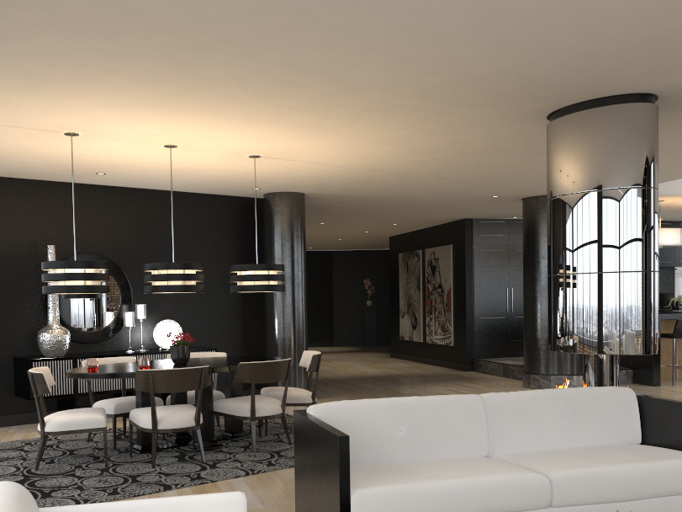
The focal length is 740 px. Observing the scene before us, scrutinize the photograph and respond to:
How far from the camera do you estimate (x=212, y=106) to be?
5.47 meters

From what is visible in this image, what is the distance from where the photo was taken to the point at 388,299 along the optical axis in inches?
834

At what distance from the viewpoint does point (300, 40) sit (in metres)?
4.16

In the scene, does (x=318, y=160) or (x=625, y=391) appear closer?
(x=625, y=391)

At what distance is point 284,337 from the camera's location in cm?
960

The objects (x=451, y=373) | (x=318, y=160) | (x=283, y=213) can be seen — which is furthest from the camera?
(x=451, y=373)

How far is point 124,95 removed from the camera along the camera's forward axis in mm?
5121

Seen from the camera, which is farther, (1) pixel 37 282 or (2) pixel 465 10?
(1) pixel 37 282

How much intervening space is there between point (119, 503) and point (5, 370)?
261 inches

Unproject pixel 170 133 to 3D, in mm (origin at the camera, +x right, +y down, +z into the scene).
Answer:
(-1427, -1015, 6276)

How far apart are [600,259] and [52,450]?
193 inches

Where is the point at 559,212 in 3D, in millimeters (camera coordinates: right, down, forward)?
(1659, -321, 5770)

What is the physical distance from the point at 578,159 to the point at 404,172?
120 inches

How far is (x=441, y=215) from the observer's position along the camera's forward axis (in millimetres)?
12870

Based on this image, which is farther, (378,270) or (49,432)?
(378,270)

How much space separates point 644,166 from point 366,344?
1580cm

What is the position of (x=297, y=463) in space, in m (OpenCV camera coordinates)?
(-0.23, 1.08, 3.77)

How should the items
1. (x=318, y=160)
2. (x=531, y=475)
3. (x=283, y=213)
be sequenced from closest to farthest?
(x=531, y=475), (x=318, y=160), (x=283, y=213)

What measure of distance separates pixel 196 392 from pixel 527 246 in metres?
6.01

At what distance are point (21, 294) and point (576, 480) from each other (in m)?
6.65

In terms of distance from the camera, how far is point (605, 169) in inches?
216

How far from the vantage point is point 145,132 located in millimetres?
6221

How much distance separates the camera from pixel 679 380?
1146cm
